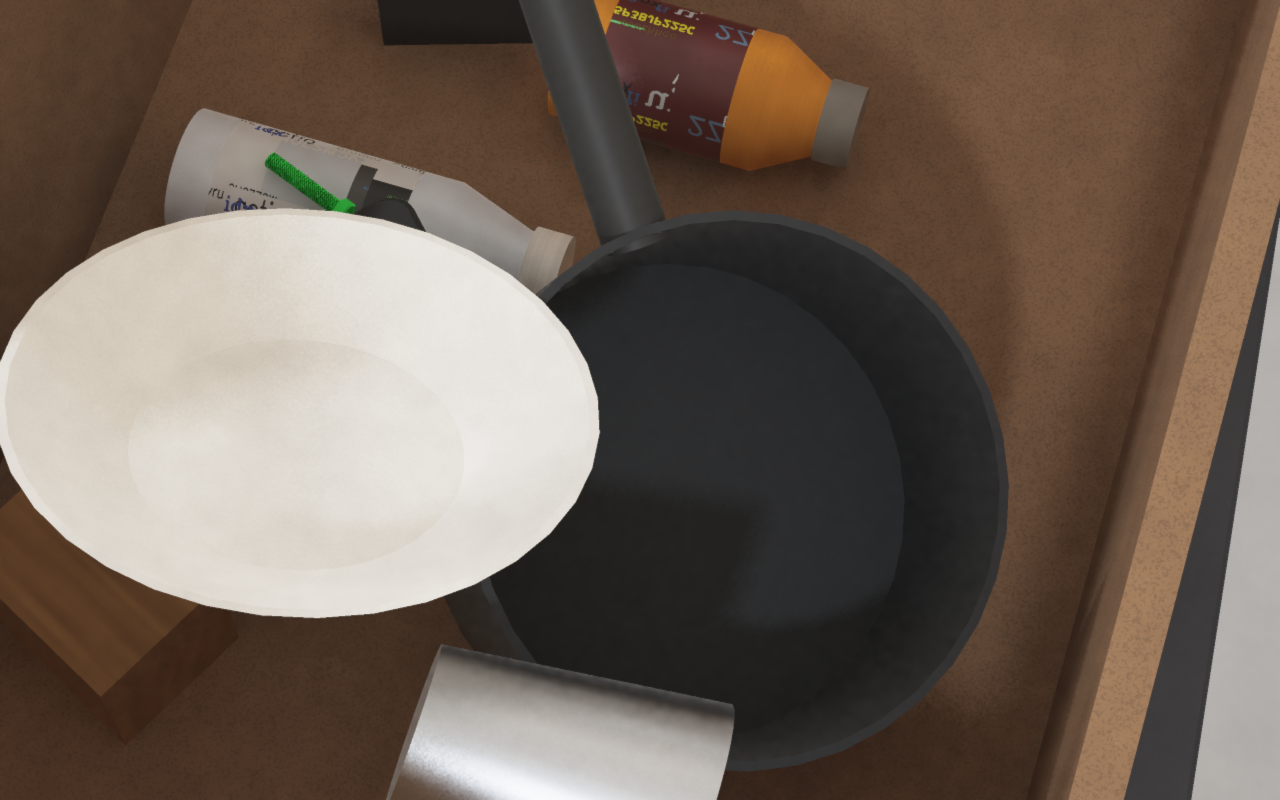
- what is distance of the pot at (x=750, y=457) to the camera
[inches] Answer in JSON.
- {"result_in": 41.5}
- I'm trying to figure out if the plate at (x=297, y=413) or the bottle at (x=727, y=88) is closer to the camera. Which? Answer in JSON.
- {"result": "plate"}
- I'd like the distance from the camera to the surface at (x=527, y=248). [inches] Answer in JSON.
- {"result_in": 43.2}
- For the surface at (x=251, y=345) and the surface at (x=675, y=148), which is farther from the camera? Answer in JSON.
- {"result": "surface at (x=675, y=148)"}
